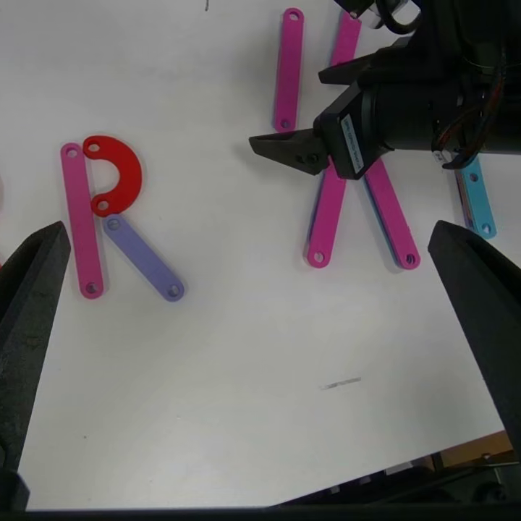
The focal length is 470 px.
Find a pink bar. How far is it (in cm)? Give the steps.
Location: (86, 254)
Opposite edges: (69, 143), (92, 298)
Size in the image = √((92 − 69)² + (298 − 143)²) = 157 px
True size ≈ 13.0 cm
Depth = focal length × true size / size in the image = 470 × 13.0 / 157 = 38.9 cm
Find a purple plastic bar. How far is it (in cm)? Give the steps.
Location: (153, 268)
Opposite edges: (106, 217), (180, 298)
Size in the image = √((180 − 106)² + (298 − 217)²) = 110 px
True size ≈ 8.8 cm
Depth = focal length × true size / size in the image = 470 × 8.8 / 110 = 37.6 cm
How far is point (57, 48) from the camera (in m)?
0.406
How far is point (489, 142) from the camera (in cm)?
26.3
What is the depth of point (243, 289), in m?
0.388
